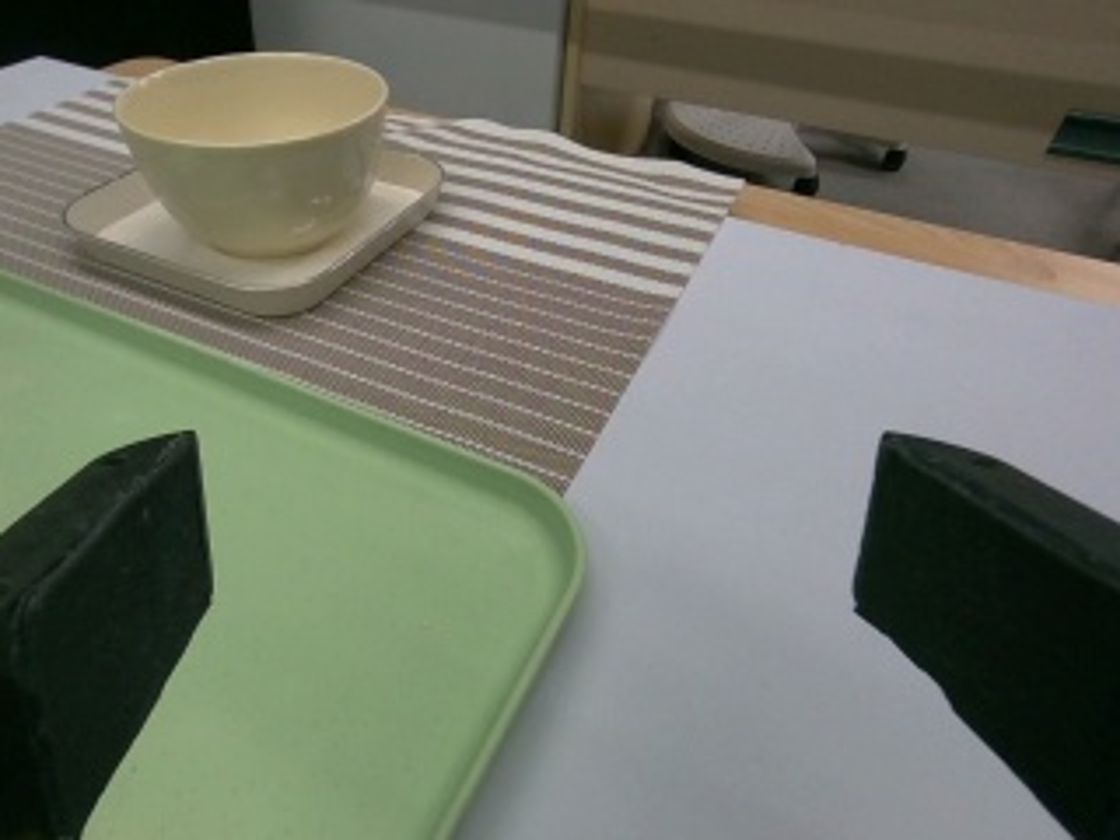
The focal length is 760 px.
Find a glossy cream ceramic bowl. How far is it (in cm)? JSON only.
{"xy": [222, 113], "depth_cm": 38.7}
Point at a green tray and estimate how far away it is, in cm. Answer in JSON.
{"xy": [400, 551], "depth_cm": 23.3}
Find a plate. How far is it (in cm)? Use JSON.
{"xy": [134, 236], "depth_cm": 37.7}
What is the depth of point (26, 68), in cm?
57.9
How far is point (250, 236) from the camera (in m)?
0.338
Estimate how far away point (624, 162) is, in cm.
45.6
